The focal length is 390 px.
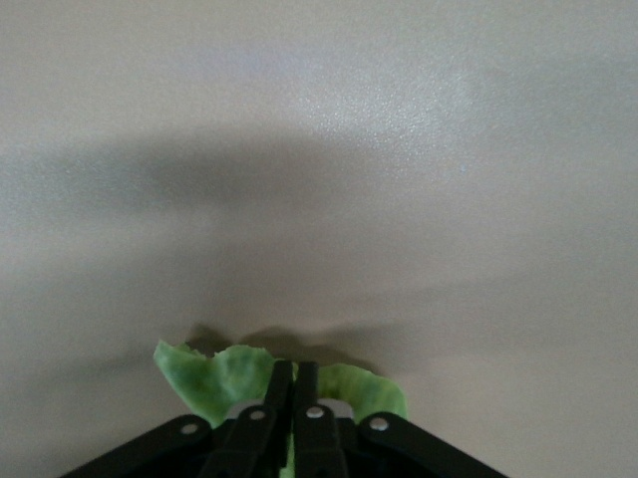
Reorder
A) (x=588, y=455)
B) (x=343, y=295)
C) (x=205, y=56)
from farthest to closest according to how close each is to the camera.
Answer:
(x=588, y=455), (x=343, y=295), (x=205, y=56)

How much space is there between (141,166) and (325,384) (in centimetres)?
12.2

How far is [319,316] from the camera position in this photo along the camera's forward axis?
18.3cm

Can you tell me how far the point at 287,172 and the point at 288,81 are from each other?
3.7cm

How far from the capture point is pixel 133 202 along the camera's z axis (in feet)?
0.552

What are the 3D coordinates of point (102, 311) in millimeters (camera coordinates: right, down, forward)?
(-103, 33, 179)

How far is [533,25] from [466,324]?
0.437ft

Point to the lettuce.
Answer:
(221, 378)

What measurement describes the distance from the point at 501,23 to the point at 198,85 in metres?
0.127

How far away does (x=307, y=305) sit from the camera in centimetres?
18.1

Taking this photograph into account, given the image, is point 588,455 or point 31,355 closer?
point 31,355

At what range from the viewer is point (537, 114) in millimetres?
164

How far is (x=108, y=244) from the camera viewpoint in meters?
0.172

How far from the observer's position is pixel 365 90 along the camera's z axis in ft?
0.526

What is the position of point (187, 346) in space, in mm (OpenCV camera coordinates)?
(-65, 51, 186)

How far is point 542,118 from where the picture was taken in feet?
0.540

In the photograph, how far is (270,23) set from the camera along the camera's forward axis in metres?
0.154

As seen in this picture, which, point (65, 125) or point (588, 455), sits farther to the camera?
point (588, 455)
